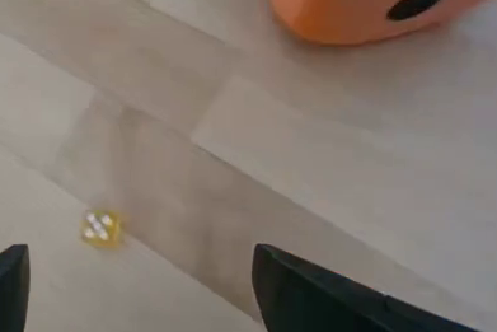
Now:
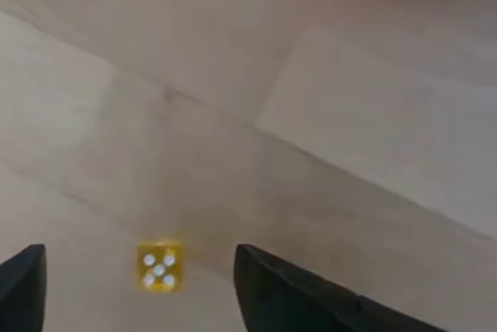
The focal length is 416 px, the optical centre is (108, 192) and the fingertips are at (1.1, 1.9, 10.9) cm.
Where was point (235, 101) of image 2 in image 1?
[180, 122]
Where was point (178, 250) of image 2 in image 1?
[117, 217]
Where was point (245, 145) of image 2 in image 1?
[183, 155]
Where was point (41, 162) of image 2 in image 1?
[34, 151]
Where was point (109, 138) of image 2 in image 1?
[85, 138]
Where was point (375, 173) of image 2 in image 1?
[277, 184]
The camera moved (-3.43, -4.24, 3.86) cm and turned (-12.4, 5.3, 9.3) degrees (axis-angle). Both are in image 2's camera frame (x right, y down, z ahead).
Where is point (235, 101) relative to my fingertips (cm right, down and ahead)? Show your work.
Match in image 1: (180, 122)
Lens distortion: small
With the camera's turn undone = (180, 122) rotated by (12.4, -5.3, -9.3) degrees = (124, 18)
Disparity in x = 124 − 235 = -111 px
Pixels from centre = 124 − 108 = 16 px
Depth = (focal length × move right − pixels from centre × move ahead) ÷ disparity = (416 × (-3.43) − 16 × 3.86) ÷ (-111) = (-1426.88 − 61.76) ÷ (-111) = -1488.64 ÷ (-111) = 13.4 cm
Right of the camera = (x − centre x) × depth ÷ focal length = (235 − 108) × 13.4 ÷ 416 = 4.1 cm
Down from the camera = (y − centre y) × depth ÷ focal length = (101 − 192) × 13.4 ÷ 416 = -2.9 cm
From the fingertips = (right, down, depth) − fingertips = (4.1, -2.9, 13.4) − (1.1, 1.9, 10.9) = (3.0, -4.8, 2.5) cm
Between the fingers? no
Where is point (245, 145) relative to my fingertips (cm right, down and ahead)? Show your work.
Match in image 1: (183, 155)
Lens distortion: small
With the camera's turn undone = (183, 155) rotated by (12.4, -5.3, -9.3) degrees = (132, 53)
Disparity in x = 132 − 245 = -113 px
Pixels from centre = 132 − 108 = 24 px
Depth = (focal length × move right − pixels from centre × move ahead) ÷ disparity = (416 × (-3.43) − 24 × 3.86) ÷ (-113) = (-1426.88 − 92.64) ÷ (-113) = -1519.52 ÷ (-113) = 13.4 cm
Right of the camera = (x − centre x) × depth ÷ focal length = (245 − 108) × 13.4 ÷ 416 = 4.4 cm
Down from the camera = (y − centre y) × depth ÷ focal length = (145 − 192) × 13.4 ÷ 416 = -1.5 cm
From the fingertips = (right, down, depth) − fingertips = (4.4, -1.5, 13.4) − (1.1, 1.9, 10.9) = (3.3, -3.4, 2.5) cm
Between the fingers? no
